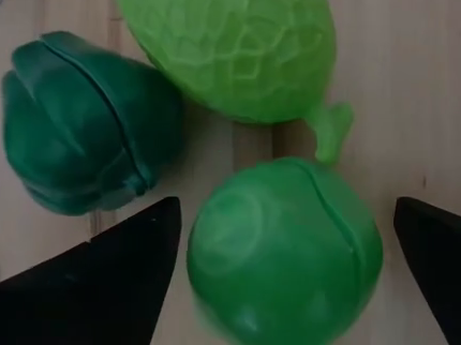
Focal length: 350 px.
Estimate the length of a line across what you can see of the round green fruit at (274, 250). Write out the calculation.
Physical span ≈ 4.7 cm
Endpoints: (188, 250), (382, 250)
Apparent span = 382 − 188 = 194 px
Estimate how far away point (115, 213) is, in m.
0.124
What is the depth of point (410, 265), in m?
0.100
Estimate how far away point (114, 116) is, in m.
0.087
